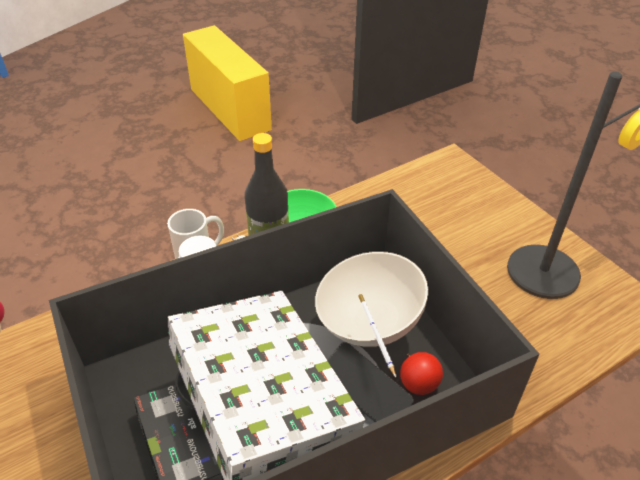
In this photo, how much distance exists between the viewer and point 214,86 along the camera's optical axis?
2.628m

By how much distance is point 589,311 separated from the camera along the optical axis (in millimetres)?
1156

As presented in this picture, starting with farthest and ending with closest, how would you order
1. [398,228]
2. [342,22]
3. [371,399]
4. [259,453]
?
1. [342,22]
2. [398,228]
3. [371,399]
4. [259,453]

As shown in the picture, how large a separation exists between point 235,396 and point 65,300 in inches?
12.39

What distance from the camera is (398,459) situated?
2.947ft

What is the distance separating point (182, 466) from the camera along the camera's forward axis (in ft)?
2.930

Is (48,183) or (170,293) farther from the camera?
(48,183)

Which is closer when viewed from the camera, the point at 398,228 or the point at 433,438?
the point at 433,438

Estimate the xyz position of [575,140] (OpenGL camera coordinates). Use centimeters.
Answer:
(107.0, 41.7, -264.4)

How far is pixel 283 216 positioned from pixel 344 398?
0.372m

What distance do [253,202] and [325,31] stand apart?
2.491 meters

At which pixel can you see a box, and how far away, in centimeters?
(259, 384), 86.4 centimeters

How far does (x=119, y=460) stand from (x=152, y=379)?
0.143 metres

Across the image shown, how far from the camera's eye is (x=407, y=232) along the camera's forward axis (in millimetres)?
1119

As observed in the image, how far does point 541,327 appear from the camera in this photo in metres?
1.129

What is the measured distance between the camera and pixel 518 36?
3310 millimetres

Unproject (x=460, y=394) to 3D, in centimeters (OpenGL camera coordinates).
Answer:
(18.9, -20.8, -84.9)

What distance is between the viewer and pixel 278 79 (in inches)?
117.51
